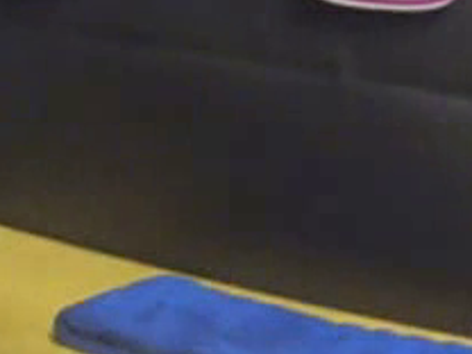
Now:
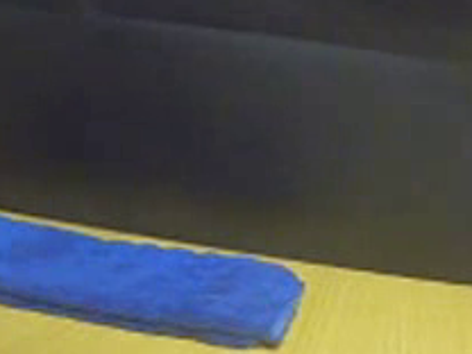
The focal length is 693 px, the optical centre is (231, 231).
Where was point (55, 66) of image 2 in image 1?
[305, 129]
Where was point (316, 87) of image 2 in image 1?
out of view
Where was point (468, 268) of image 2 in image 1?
out of view
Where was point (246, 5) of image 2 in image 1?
out of view
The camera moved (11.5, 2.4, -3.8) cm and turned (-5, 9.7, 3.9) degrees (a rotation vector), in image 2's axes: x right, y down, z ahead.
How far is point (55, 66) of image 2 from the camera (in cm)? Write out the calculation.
Match in image 1: (305, 129)
Lens distortion: too large to triangulate
Estimated depth: about 58.6 cm
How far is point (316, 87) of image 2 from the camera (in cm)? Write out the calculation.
Match in image 1: out of view, so can't triangulate
Estimated depth: about 54.1 cm
